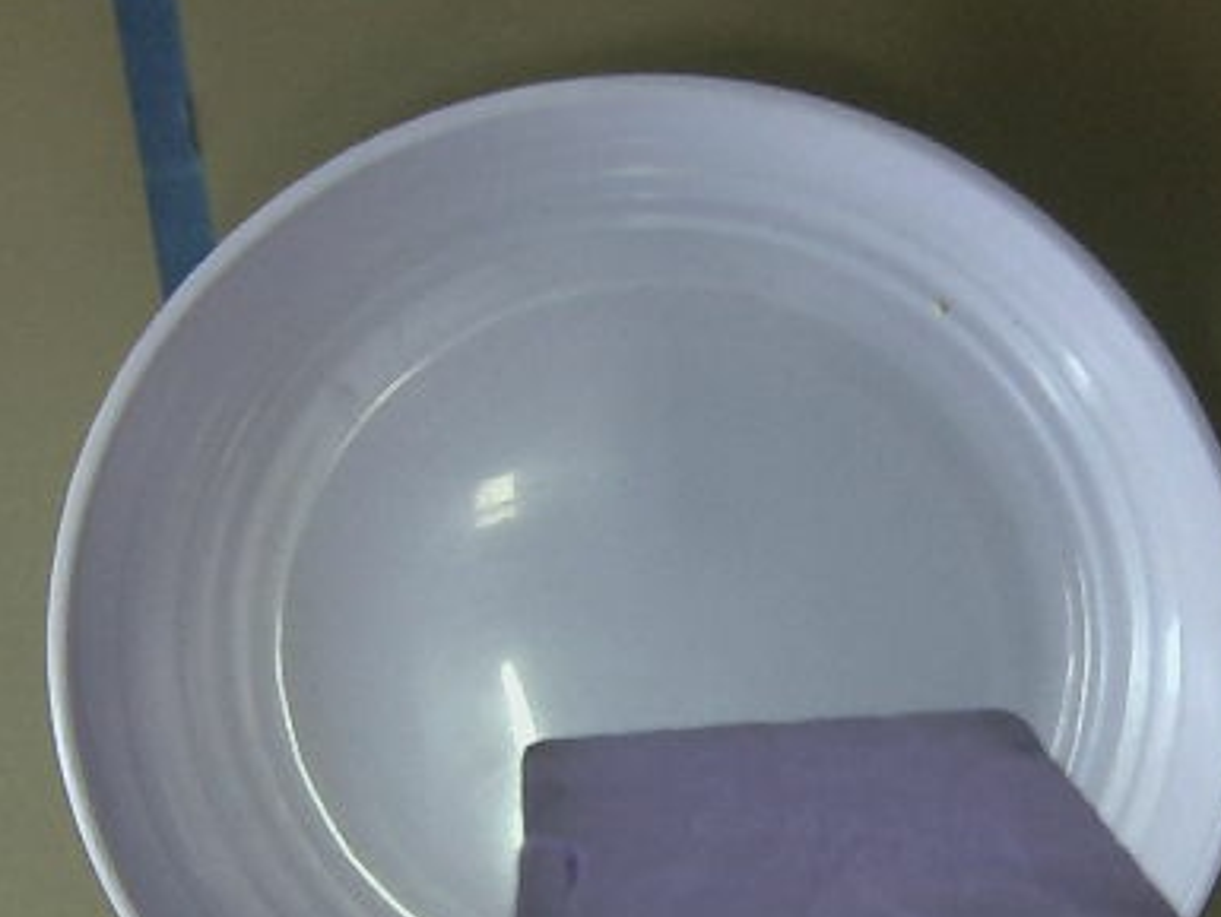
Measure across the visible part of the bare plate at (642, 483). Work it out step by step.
Actual size ≈ 19.3 cm
Edges: (81, 831), (1169, 359)
Size in pixels = √((1169 − 81)² + (831 − 359)²) = 1186 px
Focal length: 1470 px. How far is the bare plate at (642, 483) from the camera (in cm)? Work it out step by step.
Distance = focal length × actual size ÷ size in pixels = 1470 × 19.3 ÷ 1186 = 23.9 cm
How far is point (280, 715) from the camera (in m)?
0.263
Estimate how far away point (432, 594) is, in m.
0.258
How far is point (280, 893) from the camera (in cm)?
26.9
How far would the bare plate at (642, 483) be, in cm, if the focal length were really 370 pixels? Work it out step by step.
Distance = focal length × actual size ÷ size in pixels = 370 × 19.3 ÷ 1186 = 6.0 cm
